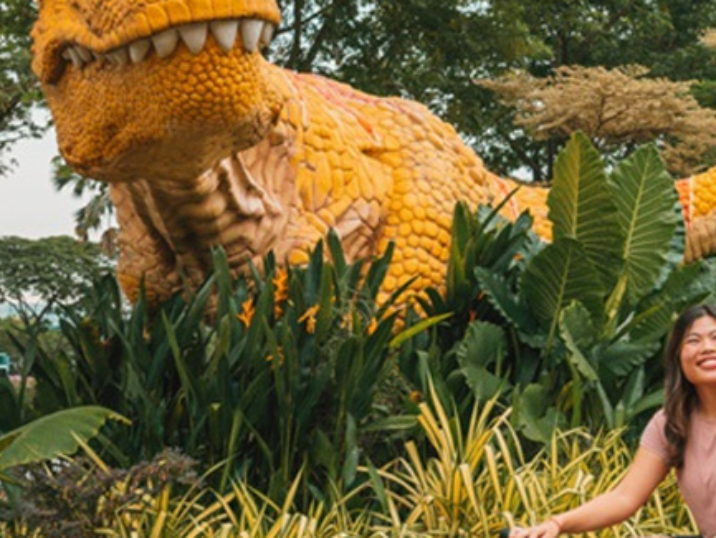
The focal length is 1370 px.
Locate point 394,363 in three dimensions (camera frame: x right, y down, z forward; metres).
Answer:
(0.18, 0.46, 6.80)

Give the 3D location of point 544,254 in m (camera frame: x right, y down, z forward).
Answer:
(0.96, -0.08, 7.00)

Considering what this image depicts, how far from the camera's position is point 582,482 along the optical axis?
617cm

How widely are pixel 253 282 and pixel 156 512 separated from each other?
1.22 meters

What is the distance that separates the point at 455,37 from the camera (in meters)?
17.3

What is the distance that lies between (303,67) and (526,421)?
39.9 feet

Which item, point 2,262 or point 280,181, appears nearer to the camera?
point 280,181

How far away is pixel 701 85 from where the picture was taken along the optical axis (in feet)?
74.9

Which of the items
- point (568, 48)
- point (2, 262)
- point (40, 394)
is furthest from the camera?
point (2, 262)

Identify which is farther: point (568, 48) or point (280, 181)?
point (568, 48)

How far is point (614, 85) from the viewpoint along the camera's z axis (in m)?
19.5

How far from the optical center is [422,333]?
7.23 meters

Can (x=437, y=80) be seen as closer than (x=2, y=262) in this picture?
Yes

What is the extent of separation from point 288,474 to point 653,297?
2468mm

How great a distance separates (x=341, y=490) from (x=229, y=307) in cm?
98

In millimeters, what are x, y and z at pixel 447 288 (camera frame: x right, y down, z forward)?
(486, 107, 7425)

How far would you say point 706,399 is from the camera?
11.0 ft

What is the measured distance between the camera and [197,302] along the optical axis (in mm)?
6465

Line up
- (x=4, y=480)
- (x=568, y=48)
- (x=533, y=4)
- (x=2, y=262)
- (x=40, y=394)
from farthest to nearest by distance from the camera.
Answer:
(x=2, y=262) → (x=568, y=48) → (x=533, y=4) → (x=40, y=394) → (x=4, y=480)

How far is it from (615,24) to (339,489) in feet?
66.6

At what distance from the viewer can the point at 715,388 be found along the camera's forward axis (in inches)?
131

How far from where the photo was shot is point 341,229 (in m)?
7.13

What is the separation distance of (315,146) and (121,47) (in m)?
2.09
